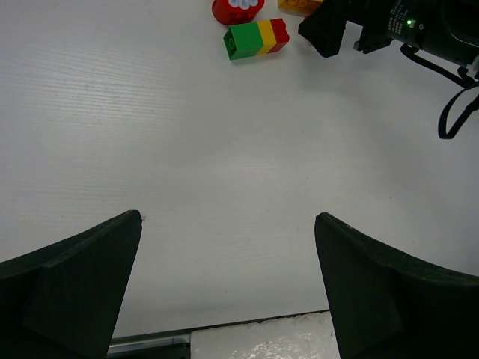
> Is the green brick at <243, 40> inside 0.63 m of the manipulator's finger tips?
yes
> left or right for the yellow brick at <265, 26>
Right.
